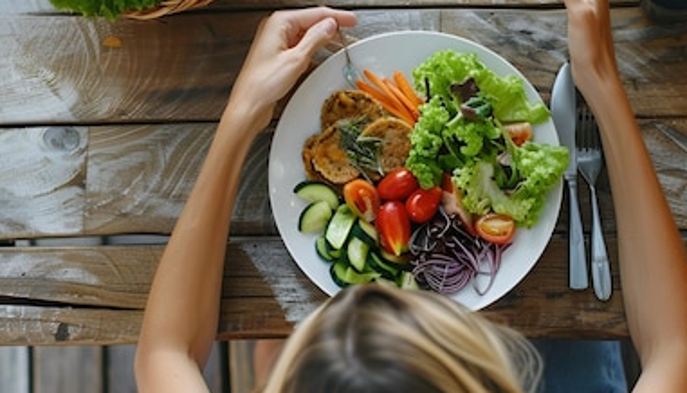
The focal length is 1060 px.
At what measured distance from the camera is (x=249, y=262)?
152 centimetres

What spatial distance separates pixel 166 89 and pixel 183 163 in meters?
0.11

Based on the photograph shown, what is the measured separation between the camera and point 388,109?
1.47 meters

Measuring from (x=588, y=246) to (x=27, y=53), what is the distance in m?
0.86

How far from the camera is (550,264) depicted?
148 cm

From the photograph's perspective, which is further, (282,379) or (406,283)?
(406,283)

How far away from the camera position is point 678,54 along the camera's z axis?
1530 mm

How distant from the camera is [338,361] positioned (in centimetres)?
102

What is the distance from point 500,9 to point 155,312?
66cm

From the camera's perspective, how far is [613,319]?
1478mm

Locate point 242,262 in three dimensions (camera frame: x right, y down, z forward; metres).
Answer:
(-0.14, 0.09, 1.52)

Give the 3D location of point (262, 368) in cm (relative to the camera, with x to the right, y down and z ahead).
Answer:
(-15, 32, 195)

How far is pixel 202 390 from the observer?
4.76ft

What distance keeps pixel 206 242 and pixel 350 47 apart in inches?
13.3

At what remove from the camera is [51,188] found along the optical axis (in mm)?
1562

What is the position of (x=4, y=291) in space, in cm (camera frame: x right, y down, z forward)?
(-48, 14, 155)

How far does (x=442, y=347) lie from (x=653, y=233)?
509 millimetres

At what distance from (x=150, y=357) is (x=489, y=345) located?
54cm

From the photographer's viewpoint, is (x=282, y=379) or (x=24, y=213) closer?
(x=282, y=379)

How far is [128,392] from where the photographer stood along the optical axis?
2342 millimetres
